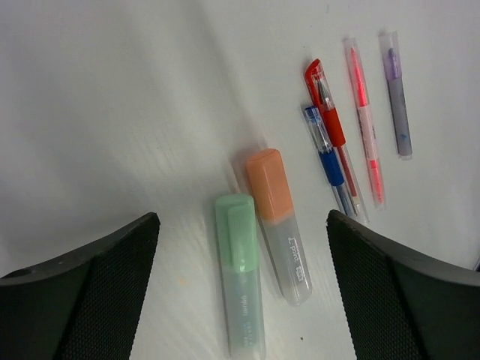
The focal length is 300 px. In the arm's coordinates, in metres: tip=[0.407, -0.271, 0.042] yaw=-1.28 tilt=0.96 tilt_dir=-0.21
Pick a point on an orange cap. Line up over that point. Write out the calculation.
Orange cap: pixel (265, 170)
Going straight down, the gripper lands at: (212, 209)
Gap right in the picture ~ 0.029 m
Gap up in the picture ~ 0.023 m
Picture right, in the arm's axes = (cos(yaw), sin(yaw)) = (cos(-1.28), sin(-1.28)) = (0.287, -0.958)
Picture up, in the arm's axes = (-sin(yaw), cos(yaw)) = (0.958, 0.287)
Move = gap right * picture right + gap up * picture up = 0.029 * (0.287, -0.958) + 0.023 * (0.958, 0.287) = (0.030, -0.021) m
New position = tip + move = (0.407, -0.271) + (0.030, -0.021) = (0.437, -0.292) m
Length of the move = sqrt(0.030**2 + (-0.021)**2) = 0.037 m
Lined up to begin with (within 0.02 m)? 0.037 >= 0.02, so no
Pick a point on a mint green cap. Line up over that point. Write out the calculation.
Mint green cap: pixel (235, 208)
Going straight down, the gripper lands at: (212, 209)
Gap right in the picture ~ 0.014 m
Gap up in the picture ~ 0.000 m
Picture right, in the arm's axes = (cos(yaw), sin(yaw)) = (cos(-1.28), sin(-1.28)) = (0.287, -0.958)
Picture up, in the arm's axes = (-sin(yaw), cos(yaw)) = (0.958, 0.287)
Move = gap right * picture right + gap up * picture up = 0.014 * (0.287, -0.958) + 0.000 * (0.958, 0.287) = (0.004, -0.013) m
New position = tip + move = (0.407, -0.271) + (0.004, -0.013) = (0.411, -0.284) m
Length of the move = sqrt(0.004**2 + (-0.013)**2) = 0.014 m
Lined up to begin with (within 0.02 m)? 0.014 < 0.02, so yes
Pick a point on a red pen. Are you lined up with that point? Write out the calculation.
Red pen: pixel (316, 79)
Going straight down, the gripper lands at: (212, 209)
Gap right in the picture ~ 0.079 m
Gap up in the picture ~ 0.085 m
Picture right, in the arm's axes = (cos(yaw), sin(yaw)) = (cos(-1.28), sin(-1.28)) = (0.287, -0.958)
Picture up, in the arm's axes = (-sin(yaw), cos(yaw)) = (0.958, 0.287)
Move = gap right * picture right + gap up * picture up = 0.079 * (0.287, -0.958) + 0.085 * (0.958, 0.287) = (0.104, -0.051) m
New position = tip + move = (0.407, -0.271) + (0.104, -0.051) = (0.511, -0.322) m
Length of the move = sqrt(0.104**2 + (-0.051)**2) = 0.116 m
Lined up (within 0.02 m)? 0.116 >= 0.02, so no
